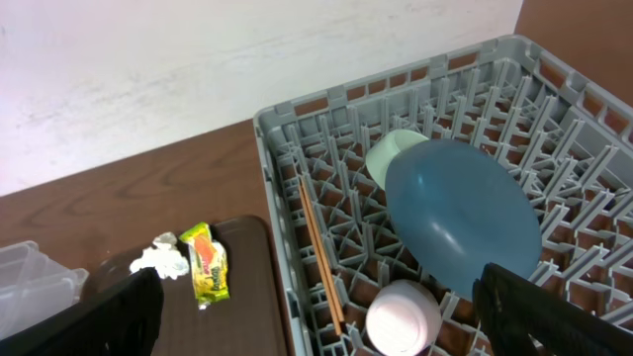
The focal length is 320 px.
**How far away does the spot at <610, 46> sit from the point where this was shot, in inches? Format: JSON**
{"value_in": 19.7}

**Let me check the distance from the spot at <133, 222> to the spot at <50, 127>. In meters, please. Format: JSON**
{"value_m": 0.248}

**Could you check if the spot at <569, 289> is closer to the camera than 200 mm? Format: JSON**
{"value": false}

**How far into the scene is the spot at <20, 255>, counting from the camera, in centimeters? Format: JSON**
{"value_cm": 45.9}

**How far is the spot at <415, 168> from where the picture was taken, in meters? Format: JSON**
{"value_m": 0.350}

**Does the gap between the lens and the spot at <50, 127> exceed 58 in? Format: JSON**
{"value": false}

